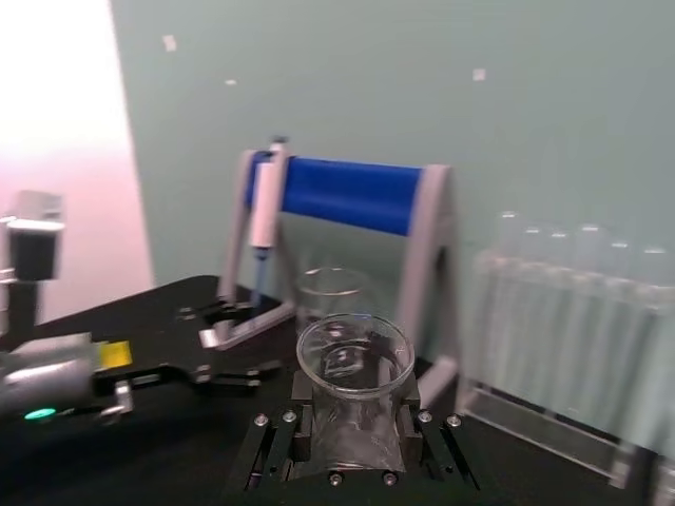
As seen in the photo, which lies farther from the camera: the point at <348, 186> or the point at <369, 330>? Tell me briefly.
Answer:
The point at <348, 186> sits farther back.
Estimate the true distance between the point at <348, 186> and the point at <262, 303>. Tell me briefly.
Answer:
My estimate is 0.349 meters.
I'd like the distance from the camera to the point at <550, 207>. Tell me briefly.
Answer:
That's 0.418 meters.
